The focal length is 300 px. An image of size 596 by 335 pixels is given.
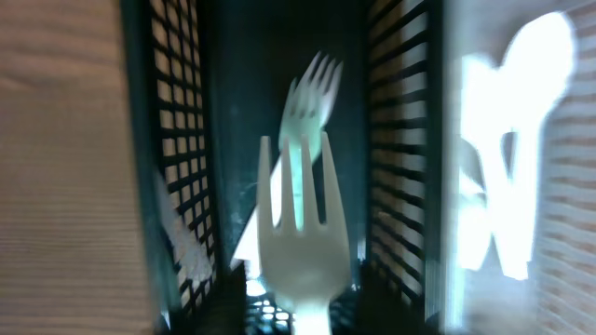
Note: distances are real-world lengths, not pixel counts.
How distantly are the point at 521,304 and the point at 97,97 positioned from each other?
33.9 cm

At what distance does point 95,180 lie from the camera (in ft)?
0.658

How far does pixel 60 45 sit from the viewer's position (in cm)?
18.8

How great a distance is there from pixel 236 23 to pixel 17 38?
136 millimetres

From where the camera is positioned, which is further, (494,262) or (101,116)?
(494,262)

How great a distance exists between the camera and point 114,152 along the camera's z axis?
199 millimetres

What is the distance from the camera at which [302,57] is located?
0.193 metres

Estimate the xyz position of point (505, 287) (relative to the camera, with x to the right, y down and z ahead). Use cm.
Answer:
(15.5, 9.0, 22.7)

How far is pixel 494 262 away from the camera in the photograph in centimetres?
22.3

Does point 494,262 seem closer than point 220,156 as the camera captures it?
No

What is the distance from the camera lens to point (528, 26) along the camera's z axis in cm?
20.1

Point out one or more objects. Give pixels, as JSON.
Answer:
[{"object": "white fork", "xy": [298, 234]}]

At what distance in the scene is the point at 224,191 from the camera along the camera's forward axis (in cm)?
20.0

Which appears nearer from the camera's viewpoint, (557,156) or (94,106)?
(94,106)

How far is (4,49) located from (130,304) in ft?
0.605

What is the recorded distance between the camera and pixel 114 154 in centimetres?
19.9

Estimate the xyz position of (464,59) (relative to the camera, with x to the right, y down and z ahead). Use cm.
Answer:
(10.9, -7.3, 20.1)

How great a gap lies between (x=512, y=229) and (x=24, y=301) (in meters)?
0.352
